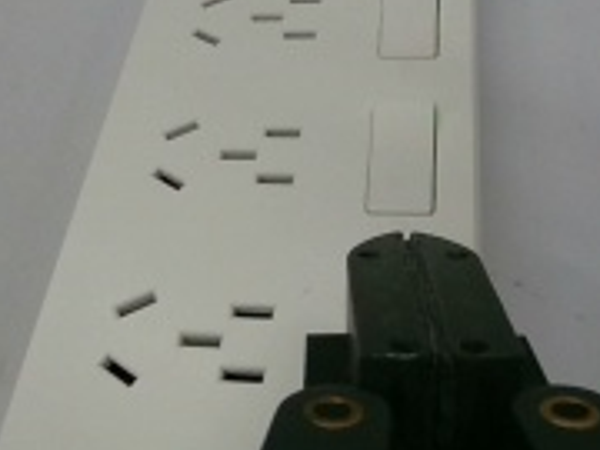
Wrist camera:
real distance point (391,88) to the rocker switches at pixel (398,155): 2.0 cm.
the rocker switches at pixel (398,155) z distance from camera: 15.3 cm.
range delta point (391,88) minus point (485,445): 8.8 cm.
point (211,271) range from camera: 14.3 cm.
measured depth of point (155,248): 14.8 cm.
distance from camera to point (391,258): 9.8 cm.
depth reading for point (131,91): 17.5 cm.
point (591,5) camera depth: 20.5 cm.
